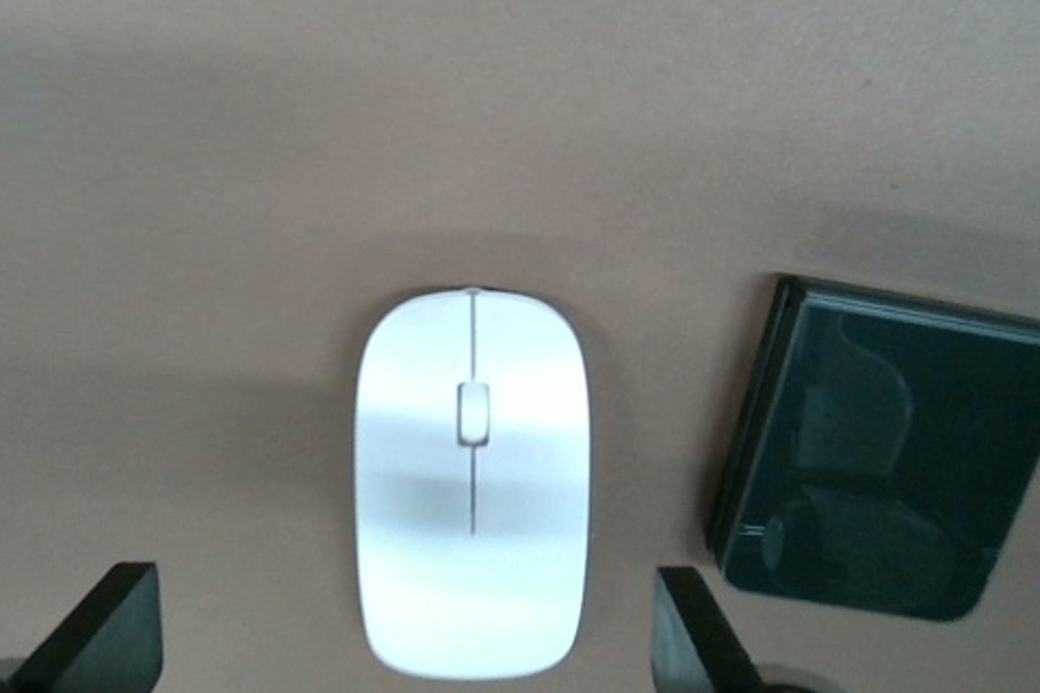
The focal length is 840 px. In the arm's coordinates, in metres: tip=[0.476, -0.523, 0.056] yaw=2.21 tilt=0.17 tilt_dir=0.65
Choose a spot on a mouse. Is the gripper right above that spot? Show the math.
Mouse: pixel (471, 484)
Where the gripper would land: (415, 517)
Gap right in the image ≈ 0.013 m
Gap up in the image ≈ 0.009 m
Image right, in the arm's axes = (cos(yaw), sin(yaw)) = (cos(2.21), sin(2.21)) = (-0.597, 0.803)
Image up, in the arm's axes = (-sin(yaw), cos(yaw)) = (-0.803, -0.597)
Move = gap right × image right + gap up × image up = 0.013 × (-0.597, 0.803) + 0.009 × (-0.803, -0.597) = (-0.015, 0.005) m
Target = tip + move = (0.476, -0.523) + (-0.015, 0.005) = (0.461, -0.518) m
Length of the move = √((-0.015)² + 0.005²) = 0.016 m
Lined up (within 0.02 m)? 0.016 < 0.02, so yes
